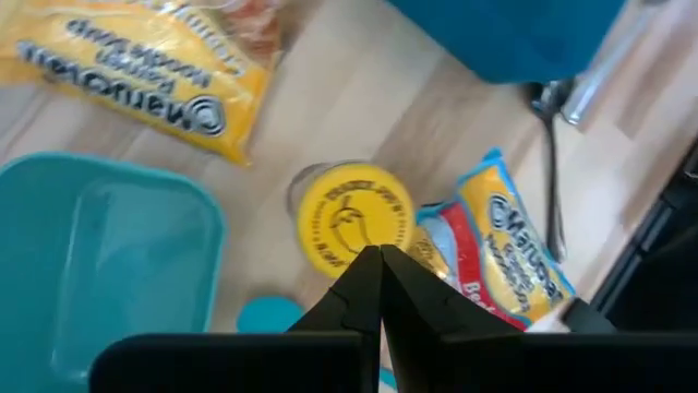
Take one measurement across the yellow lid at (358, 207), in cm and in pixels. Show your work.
Actual span ~ 4.6 cm
Edge pixels: (297, 233), (405, 188)
Apparent span = sqrt((405 - 297)**2 + (233 - 188)**2) = 117 px
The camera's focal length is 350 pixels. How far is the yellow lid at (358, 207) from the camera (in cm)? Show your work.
Distance from the camera = focal length * actual span / apparent span = 350 * 4.6 / 117 = 13.8 cm
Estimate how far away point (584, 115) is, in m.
0.291
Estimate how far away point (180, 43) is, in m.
0.179
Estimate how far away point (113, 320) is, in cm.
21.9
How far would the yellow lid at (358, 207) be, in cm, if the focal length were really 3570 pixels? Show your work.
Distance from the camera = focal length * actual span / apparent span = 3570 * 4.6 / 117 = 140.4 cm
